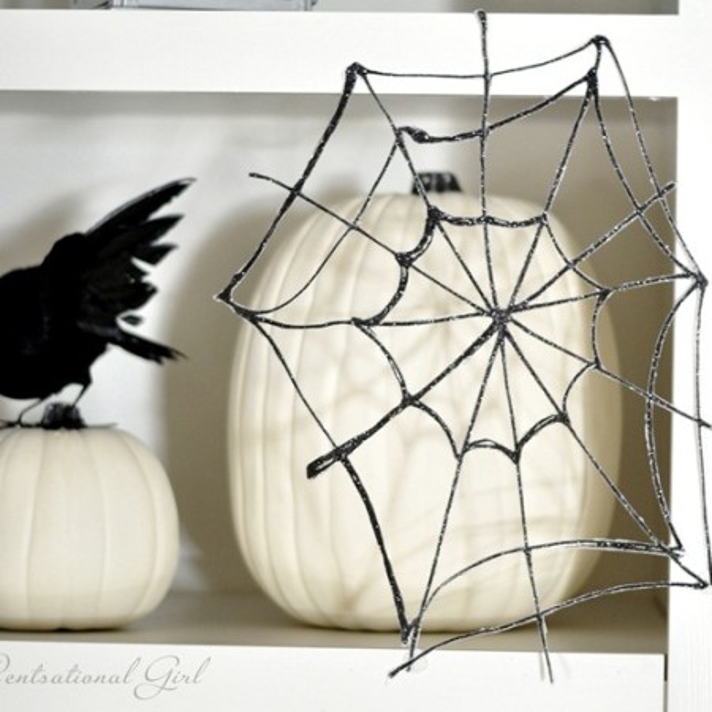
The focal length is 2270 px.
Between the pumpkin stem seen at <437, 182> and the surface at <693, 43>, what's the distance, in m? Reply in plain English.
Taking depth into account, the pumpkin stem seen at <437, 182> and the surface at <693, 43> are 0.19 m apart.
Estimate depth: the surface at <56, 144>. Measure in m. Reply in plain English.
The depth of the surface at <56, 144> is 1.54 m.
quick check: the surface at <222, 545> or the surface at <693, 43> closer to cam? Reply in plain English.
Of the surface at <693, 43> and the surface at <222, 545>, the one nearer the lens is the surface at <693, 43>.
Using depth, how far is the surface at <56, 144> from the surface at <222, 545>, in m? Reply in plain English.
The distance of the surface at <56, 144> from the surface at <222, 545> is about 0.29 m.
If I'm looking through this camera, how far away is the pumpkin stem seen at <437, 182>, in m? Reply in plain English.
The pumpkin stem seen at <437, 182> is at a depth of 1.38 m.
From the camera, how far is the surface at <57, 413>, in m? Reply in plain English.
The range from the camera to the surface at <57, 413> is 1.37 m.
